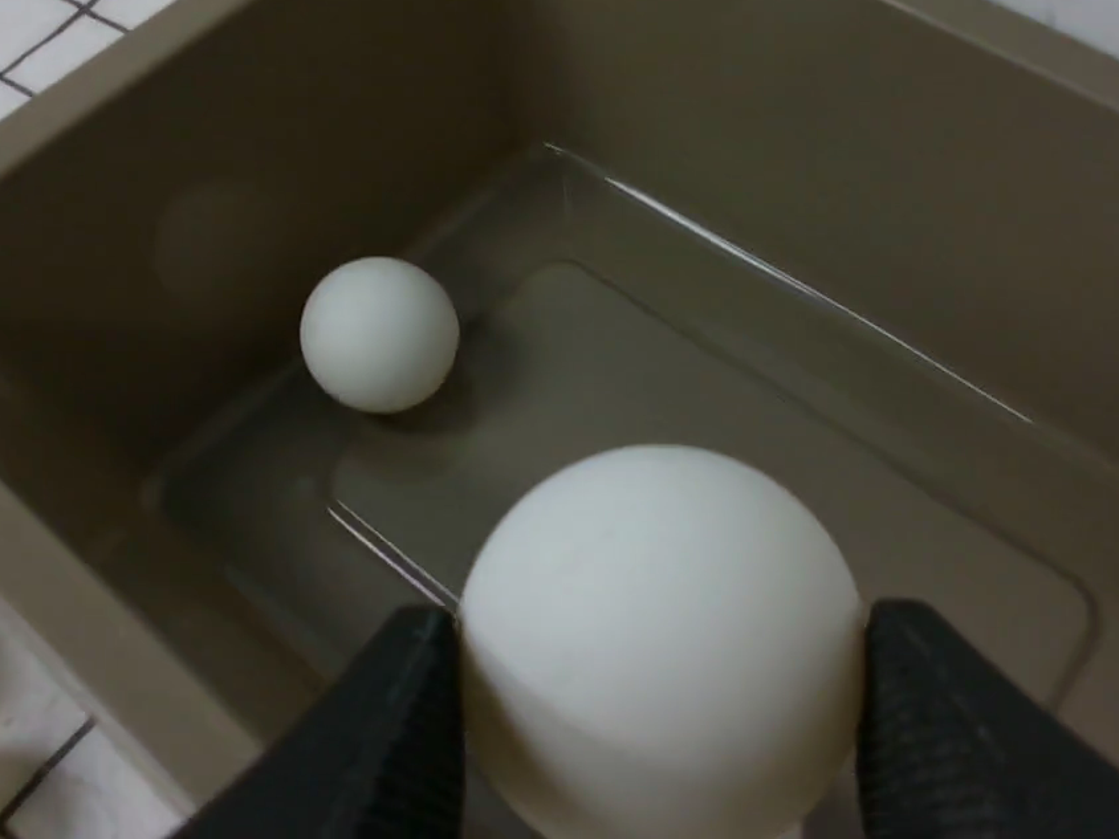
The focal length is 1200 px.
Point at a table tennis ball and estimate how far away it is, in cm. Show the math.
Location: (662, 615)
Edges: (463, 642), (861, 642)
Size in the image = 861 - 463 = 398 px
Actual size: about 3.6 cm
Depth = focal length * actual size / size in the image = 1200 * 3.6 / 398 = 10.9 cm
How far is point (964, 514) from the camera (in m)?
0.299
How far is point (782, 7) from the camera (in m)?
0.296
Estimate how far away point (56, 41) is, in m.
0.397
